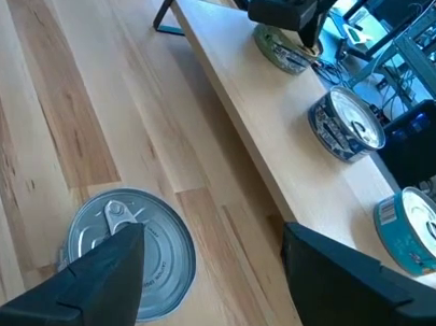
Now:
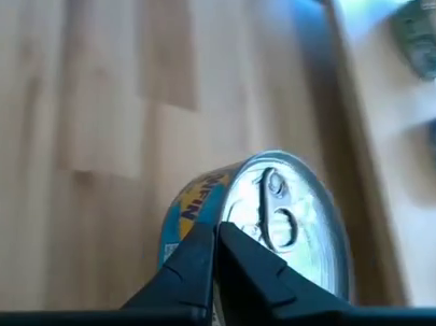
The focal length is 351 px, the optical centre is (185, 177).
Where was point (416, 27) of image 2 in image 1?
[274, 39]
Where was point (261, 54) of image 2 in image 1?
[157, 107]
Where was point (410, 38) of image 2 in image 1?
[273, 48]
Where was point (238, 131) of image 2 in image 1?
[156, 180]
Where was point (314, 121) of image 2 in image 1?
[218, 142]
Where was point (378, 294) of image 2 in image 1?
hidden
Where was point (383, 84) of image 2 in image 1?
[260, 96]
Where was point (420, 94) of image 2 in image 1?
[294, 88]
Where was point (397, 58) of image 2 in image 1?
[268, 68]
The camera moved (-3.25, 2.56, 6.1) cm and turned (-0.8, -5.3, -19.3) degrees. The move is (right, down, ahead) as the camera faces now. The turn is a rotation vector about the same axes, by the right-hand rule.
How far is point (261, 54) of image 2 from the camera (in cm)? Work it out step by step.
Match in image 1: (157, 107)
Lens distortion: small
Corrected for the turn = (157, 107) rotated by (0.8, 5.3, 19.3) degrees = (214, 102)
Shift in y = 102 - 54 = 48 px
Pixels from centre = 102 - 177 = -75 px
Depth = (focal length · move down - pixels from centre · move ahead) / shift = (351 · 2.56 - (-75) · 6.1) / 48 = (898.56 - (-457.5)) / 48 = 1356.06 / 48 = 28.3 cm
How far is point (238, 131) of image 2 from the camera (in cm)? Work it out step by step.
Match in image 1: (156, 180)
Lens distortion: small
Corrected for the turn = (156, 180) rotated by (0.8, 5.3, 19.3) degrees = (189, 171)
Shift in x = 189 - 238 = -49 px
Pixels from centre = 189 - 185 = 4 px
Depth = (focal length · move right - pixels from centre · move ahead) / shift = (351 · (-3.25) - 4 · 6.1) / (-49) = (-1140.75 - 24.4) / (-49) = -1165.15 / (-49) = 23.8 cm
